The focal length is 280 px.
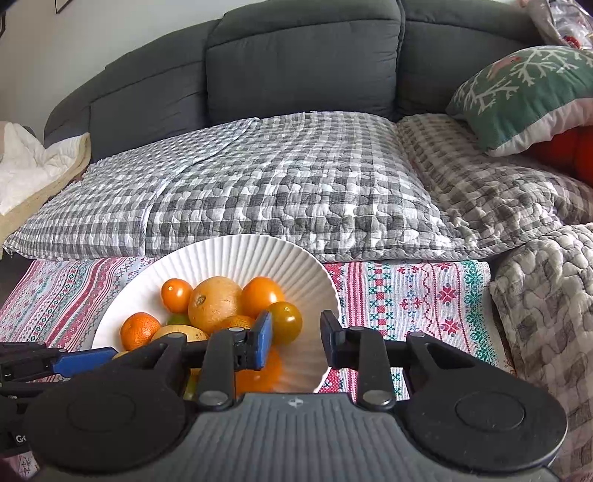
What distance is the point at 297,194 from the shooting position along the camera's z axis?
0.296m

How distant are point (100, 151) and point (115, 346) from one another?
100.7cm

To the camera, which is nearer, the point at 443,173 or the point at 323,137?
the point at 443,173

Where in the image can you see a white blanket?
(28, 167)

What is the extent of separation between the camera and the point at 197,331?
0.177 m

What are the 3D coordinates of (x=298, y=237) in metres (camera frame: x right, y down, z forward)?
(0.002, -0.004, 0.275)

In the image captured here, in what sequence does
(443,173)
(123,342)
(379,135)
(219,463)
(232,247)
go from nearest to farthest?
(219,463), (123,342), (232,247), (443,173), (379,135)

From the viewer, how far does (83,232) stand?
1.175ft

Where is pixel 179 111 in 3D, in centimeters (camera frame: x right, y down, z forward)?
(-37.3, -41.8, 76.4)

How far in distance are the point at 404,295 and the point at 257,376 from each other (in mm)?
132

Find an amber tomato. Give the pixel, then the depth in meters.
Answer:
(285,322), 0.172 meters

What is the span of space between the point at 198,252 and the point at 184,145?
46.0 centimetres

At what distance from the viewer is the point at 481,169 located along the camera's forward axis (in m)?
0.281

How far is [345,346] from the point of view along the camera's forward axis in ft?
0.318

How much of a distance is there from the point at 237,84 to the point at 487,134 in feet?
2.169

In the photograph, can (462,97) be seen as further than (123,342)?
Yes

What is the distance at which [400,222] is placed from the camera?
0.802ft

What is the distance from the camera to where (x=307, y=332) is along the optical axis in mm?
182

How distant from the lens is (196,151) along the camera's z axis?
0.532m
